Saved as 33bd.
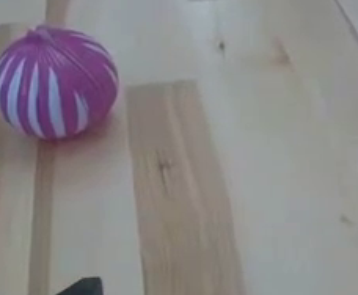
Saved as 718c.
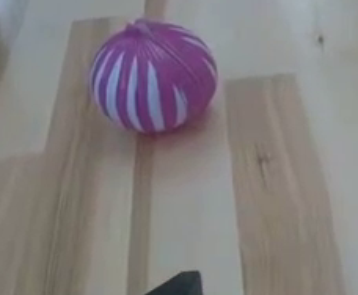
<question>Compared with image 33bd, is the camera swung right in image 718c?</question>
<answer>no</answer>
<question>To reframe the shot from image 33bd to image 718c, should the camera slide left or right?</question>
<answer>left</answer>
